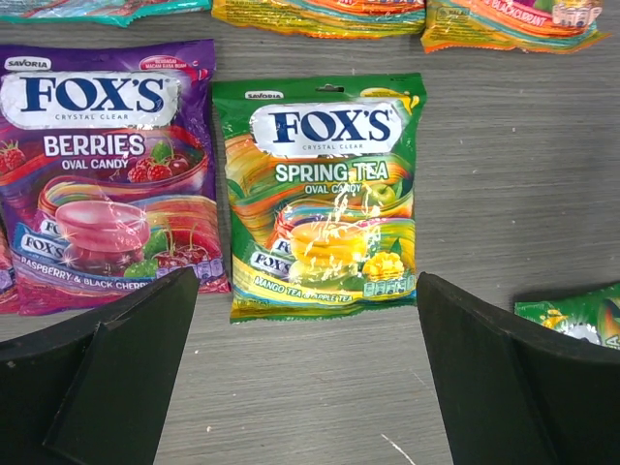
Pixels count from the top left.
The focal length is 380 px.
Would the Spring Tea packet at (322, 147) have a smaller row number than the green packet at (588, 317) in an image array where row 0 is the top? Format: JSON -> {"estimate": "yes"}
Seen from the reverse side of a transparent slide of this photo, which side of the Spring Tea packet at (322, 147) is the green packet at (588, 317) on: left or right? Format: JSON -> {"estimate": "left"}
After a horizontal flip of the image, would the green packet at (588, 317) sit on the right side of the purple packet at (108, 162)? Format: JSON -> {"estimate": "no"}
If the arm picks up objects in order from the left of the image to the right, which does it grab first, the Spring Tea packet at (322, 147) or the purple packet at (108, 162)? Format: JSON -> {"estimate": "the purple packet"}
